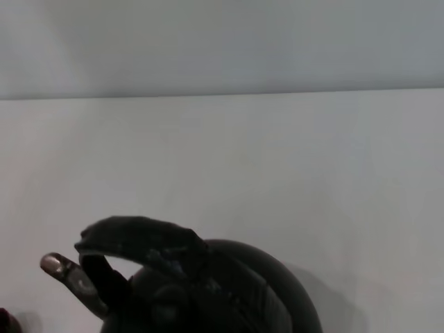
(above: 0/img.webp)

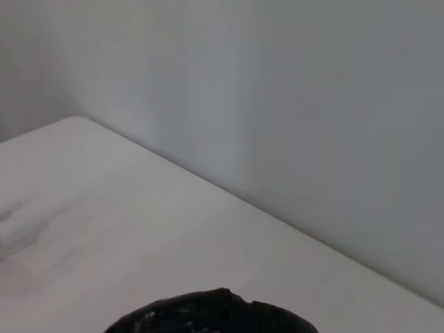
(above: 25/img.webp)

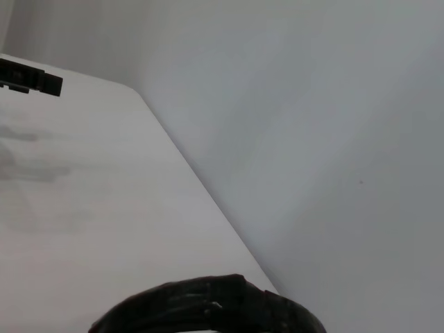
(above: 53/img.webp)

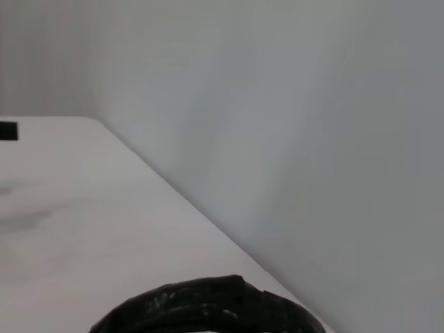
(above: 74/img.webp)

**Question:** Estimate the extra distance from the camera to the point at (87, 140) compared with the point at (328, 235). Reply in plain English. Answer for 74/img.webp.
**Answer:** The point at (87, 140) sits 24.0 centimeters further back.

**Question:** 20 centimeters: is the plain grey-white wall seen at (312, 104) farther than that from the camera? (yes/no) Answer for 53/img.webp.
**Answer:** yes

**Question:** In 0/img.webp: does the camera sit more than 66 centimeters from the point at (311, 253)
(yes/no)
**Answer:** no

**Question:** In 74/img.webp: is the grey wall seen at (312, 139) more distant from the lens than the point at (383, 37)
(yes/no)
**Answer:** yes

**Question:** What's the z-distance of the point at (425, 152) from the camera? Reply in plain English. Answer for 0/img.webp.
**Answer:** I'd estimate 35.7 centimeters.

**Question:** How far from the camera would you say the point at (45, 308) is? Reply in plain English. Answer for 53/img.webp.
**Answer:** 32.5 centimeters, roughly.

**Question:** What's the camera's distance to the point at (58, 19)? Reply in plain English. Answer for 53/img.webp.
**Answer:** Approximately 106.8 centimeters.

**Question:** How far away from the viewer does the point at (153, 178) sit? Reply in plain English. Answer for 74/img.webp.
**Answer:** That's 62.9 centimeters.

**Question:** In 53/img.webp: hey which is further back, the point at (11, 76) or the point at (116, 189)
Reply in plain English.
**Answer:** Looks like the point at (116, 189).

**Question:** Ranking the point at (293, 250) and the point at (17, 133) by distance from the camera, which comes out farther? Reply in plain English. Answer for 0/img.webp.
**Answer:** Probably the point at (17, 133).

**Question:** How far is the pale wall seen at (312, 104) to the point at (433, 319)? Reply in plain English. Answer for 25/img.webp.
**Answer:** It comes to 23.1 centimeters.

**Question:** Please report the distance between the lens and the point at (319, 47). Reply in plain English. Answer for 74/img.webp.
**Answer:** About 41.9 centimeters from the camera.

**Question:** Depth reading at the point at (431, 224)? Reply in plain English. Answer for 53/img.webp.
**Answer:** Its depth is about 36.9 centimeters.

